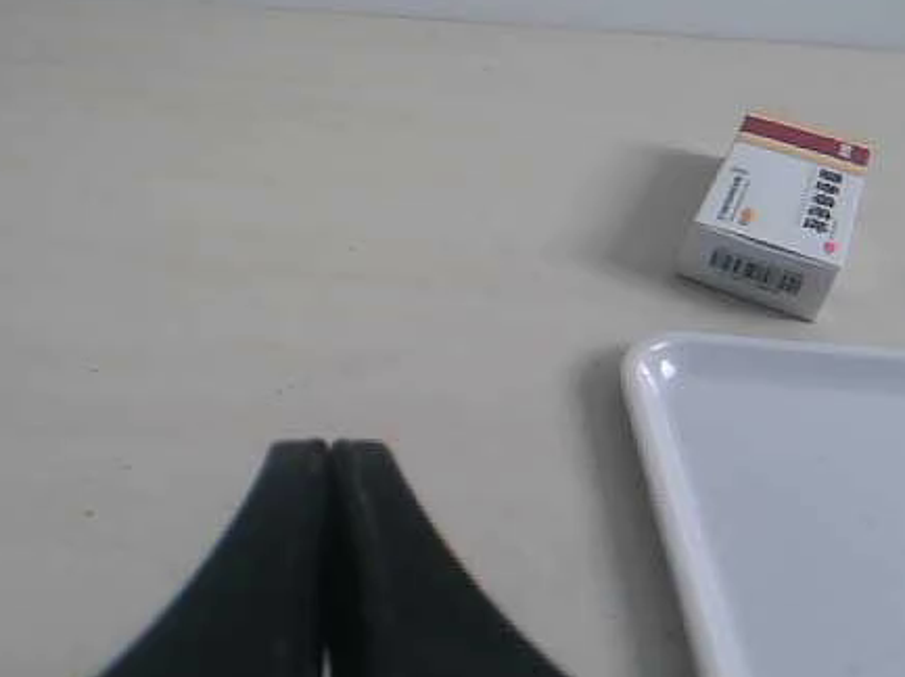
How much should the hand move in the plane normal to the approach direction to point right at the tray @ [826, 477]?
right: 0.17 m / down: 0.13 m
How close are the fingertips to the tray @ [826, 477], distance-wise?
0.30 m
